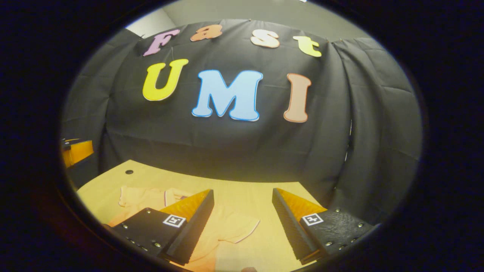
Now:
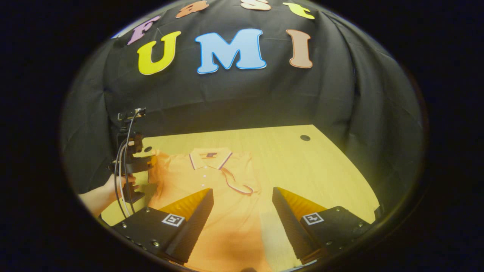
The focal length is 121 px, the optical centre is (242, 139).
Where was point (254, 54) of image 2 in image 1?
[249, 103]
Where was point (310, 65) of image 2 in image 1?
[304, 118]
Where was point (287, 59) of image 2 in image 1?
[281, 111]
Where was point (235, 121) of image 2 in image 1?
[217, 171]
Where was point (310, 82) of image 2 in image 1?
[301, 138]
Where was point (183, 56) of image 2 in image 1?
[183, 91]
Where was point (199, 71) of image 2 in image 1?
[194, 112]
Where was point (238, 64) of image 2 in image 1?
[231, 113]
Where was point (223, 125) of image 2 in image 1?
[205, 172]
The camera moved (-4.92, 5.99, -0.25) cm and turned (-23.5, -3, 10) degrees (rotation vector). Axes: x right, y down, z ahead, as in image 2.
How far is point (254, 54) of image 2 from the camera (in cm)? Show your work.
In image 1: (249, 103)
Lens distortion: too large to triangulate
Depth by eye ≈ 46.7 cm
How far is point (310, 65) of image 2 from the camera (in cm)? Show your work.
In image 1: (304, 118)
Lens distortion: too large to triangulate
Depth by eye ≈ 47.0 cm
